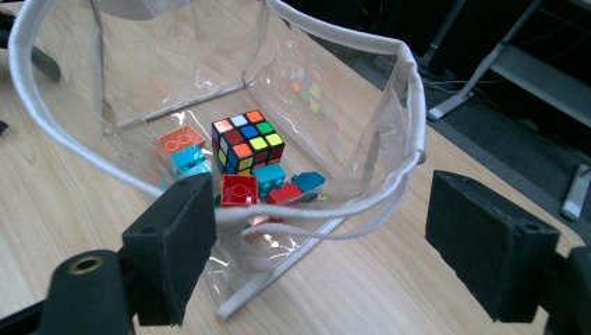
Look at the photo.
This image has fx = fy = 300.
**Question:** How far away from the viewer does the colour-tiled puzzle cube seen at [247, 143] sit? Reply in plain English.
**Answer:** The colour-tiled puzzle cube seen at [247, 143] appears at a camera distance of 301 millimetres.

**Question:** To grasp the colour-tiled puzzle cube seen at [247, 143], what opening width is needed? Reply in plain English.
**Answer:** The colour-tiled puzzle cube seen at [247, 143] is roughly 68 millimetres across.

